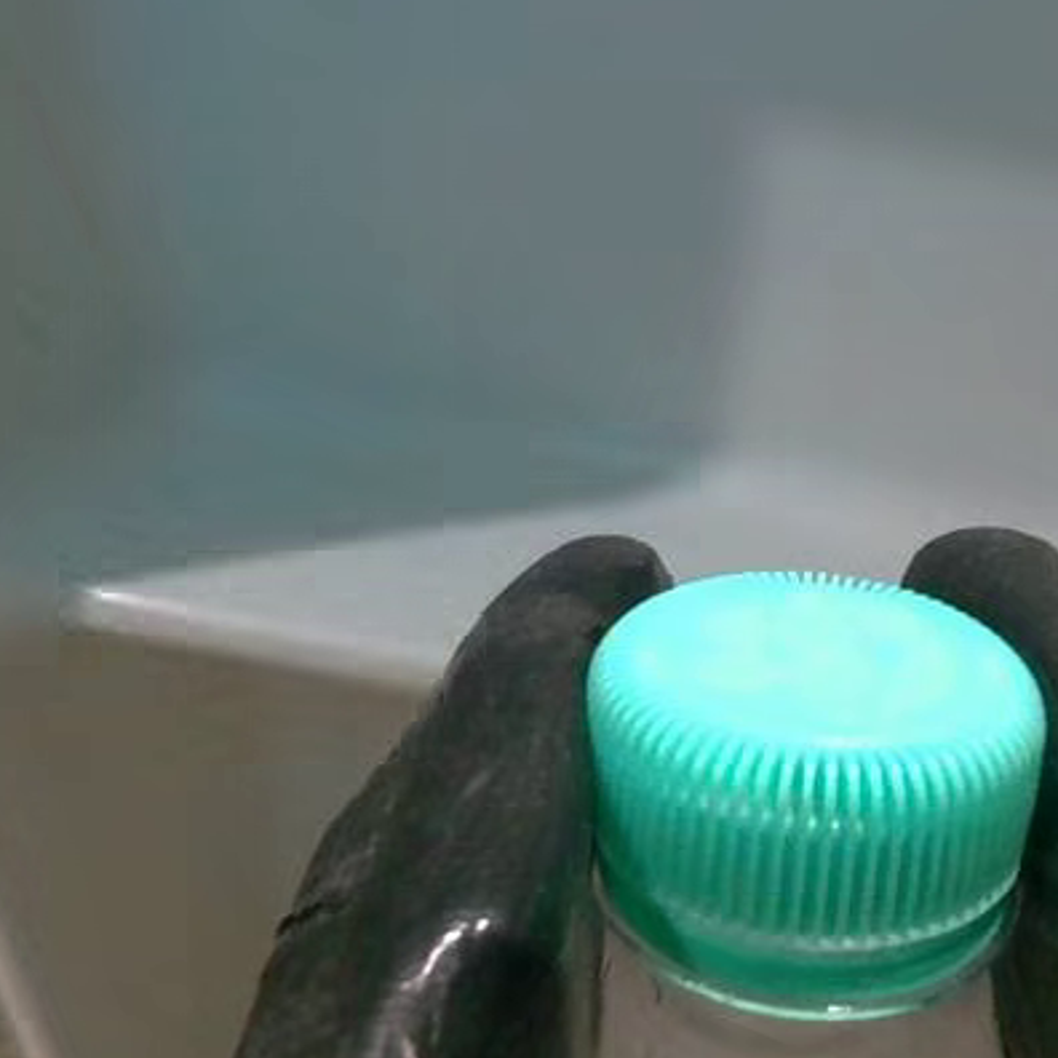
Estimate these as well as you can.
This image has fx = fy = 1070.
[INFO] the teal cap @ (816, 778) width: 2.8 centimeters
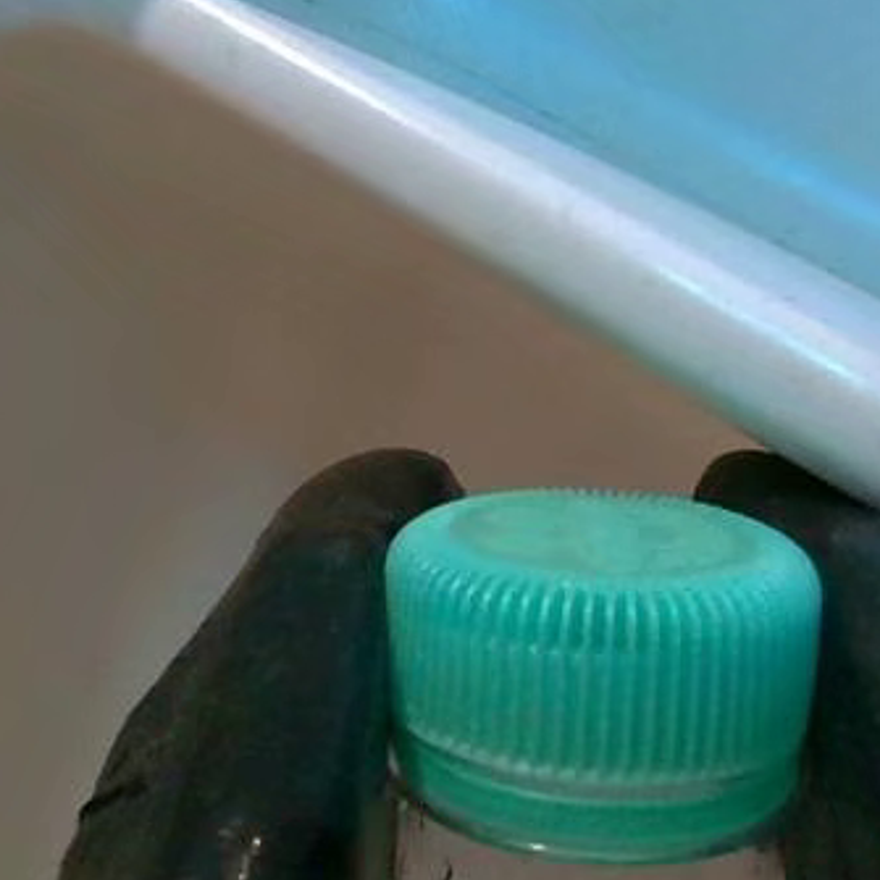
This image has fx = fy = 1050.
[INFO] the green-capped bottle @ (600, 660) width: 2.7 centimeters
